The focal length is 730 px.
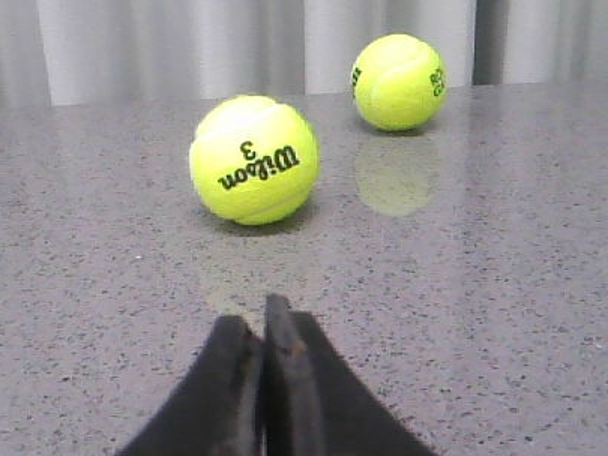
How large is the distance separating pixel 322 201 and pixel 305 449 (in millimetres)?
342

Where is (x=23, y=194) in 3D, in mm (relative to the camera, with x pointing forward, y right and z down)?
(453, -176, -21)

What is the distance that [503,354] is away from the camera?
28.2 centimetres

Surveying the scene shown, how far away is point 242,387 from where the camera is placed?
9.7 cm

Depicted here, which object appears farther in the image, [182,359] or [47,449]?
[182,359]

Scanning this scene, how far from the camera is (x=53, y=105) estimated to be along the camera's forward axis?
25.78 inches

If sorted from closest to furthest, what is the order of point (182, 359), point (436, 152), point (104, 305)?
point (182, 359), point (104, 305), point (436, 152)

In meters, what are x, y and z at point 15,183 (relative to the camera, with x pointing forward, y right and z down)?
(0.471, -0.188, -0.029)

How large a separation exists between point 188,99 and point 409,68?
0.772ft

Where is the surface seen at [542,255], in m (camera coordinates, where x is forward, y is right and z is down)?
(0.355, 0.111, 0.013)

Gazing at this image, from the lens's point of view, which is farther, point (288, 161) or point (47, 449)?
point (288, 161)

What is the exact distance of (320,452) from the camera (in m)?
0.079

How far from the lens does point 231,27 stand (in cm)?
63.7

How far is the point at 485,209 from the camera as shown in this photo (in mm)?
407

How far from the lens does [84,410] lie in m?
0.256

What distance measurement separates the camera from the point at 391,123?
52.6 cm

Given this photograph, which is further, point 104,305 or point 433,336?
point 104,305

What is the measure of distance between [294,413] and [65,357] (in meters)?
0.218

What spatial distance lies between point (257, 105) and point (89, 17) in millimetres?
327

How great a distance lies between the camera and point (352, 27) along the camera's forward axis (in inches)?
25.47

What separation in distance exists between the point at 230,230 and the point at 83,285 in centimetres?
8.6

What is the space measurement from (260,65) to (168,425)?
60.8cm

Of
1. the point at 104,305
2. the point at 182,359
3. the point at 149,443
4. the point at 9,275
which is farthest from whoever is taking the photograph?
the point at 9,275
